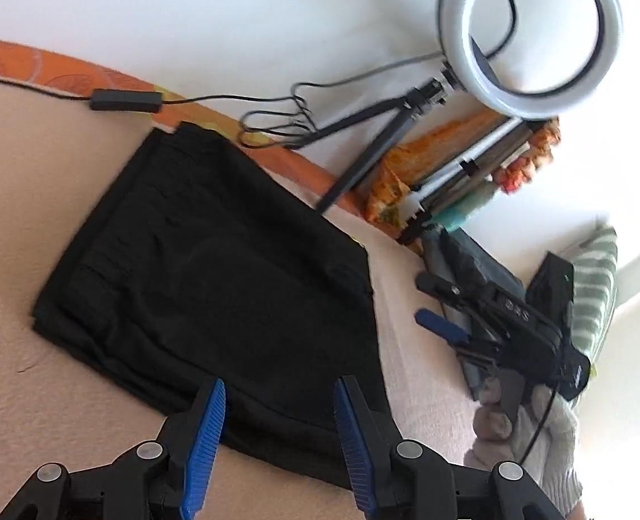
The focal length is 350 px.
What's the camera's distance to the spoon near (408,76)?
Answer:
There isn't a spoon in this view.
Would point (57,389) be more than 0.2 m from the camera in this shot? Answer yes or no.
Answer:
no
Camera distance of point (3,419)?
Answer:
about 0.092 m
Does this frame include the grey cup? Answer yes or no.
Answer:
no
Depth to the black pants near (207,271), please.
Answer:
about 0.220 m
